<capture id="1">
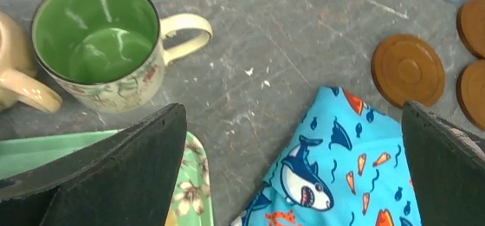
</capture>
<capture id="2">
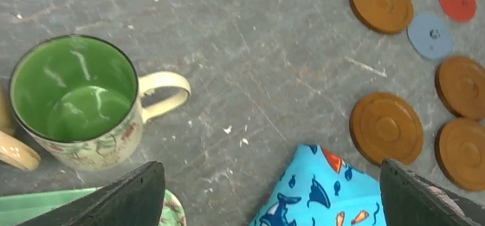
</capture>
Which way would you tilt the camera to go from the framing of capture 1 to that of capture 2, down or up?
up

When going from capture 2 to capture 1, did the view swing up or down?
down

